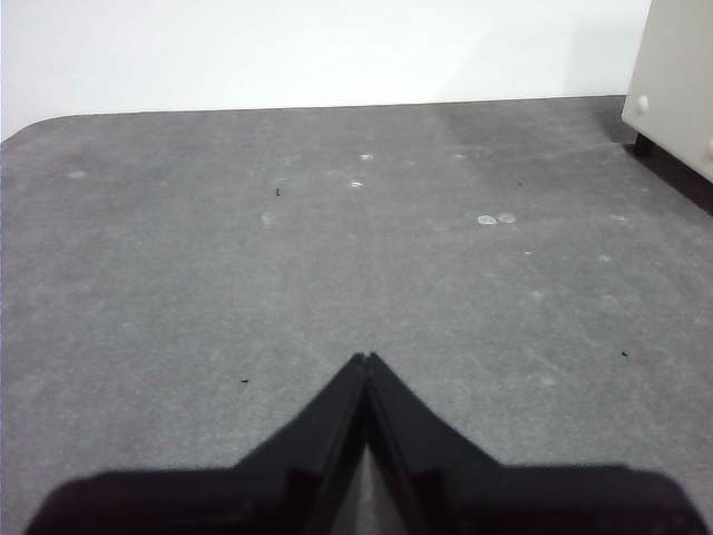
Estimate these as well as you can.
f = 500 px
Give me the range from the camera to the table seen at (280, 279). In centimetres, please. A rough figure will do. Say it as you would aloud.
Thirty-six centimetres.

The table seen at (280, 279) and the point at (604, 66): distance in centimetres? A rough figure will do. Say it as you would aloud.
Sixty centimetres.

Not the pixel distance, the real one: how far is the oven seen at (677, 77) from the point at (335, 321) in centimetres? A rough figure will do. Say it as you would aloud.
Thirty-nine centimetres.

